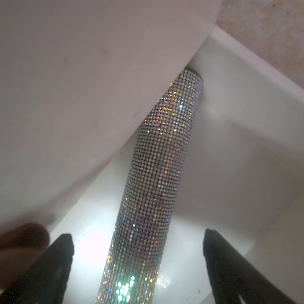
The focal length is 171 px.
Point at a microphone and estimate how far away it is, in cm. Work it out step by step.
Pixel: (155, 184)
Edge pixels: (126, 182), (176, 194)
Size in the image = √((176 − 126)² + (194 − 182)²) = 51 px
Real size ≈ 3.8 cm
Depth = focal length × real size ÷ size in the image = 171 × 3.8 ÷ 51 = 12.7 cm
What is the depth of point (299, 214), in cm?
13.8
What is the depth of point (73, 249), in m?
0.098
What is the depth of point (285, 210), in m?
0.140
